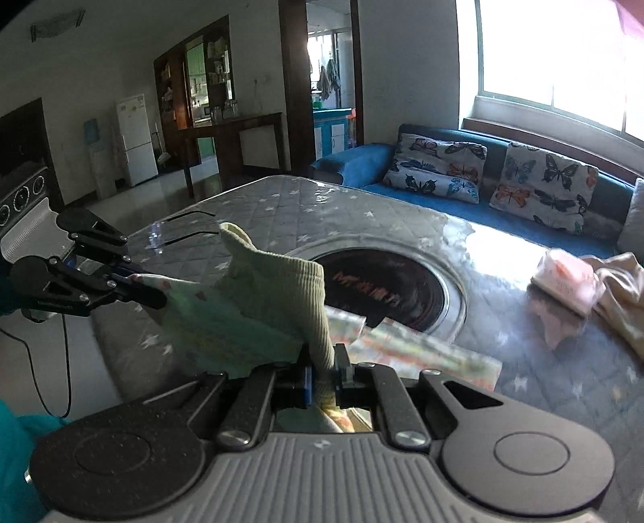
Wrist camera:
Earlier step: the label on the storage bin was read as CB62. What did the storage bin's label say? The storage bin's label said CB62.
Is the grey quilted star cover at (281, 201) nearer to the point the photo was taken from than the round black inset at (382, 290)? no
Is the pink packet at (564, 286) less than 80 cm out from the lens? yes
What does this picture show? A gripper holds a light-coloured piece of fabric over a grey table in a living room, with a second robot arm reaching in from the left.
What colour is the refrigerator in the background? The refrigerator is white.
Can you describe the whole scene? A gripper in the foreground holds fabric with a ribbed edge above a table with a star-patterned grey cover and a dark round centre. Behind the table is a blue sofa with butterfly-print cushions beside a bright window. Further back are a white fridge, a wooden table and a doorway into another room.
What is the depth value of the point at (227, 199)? Relative to the camera, the point at (227, 199) sits at a depth of 78.9 cm.
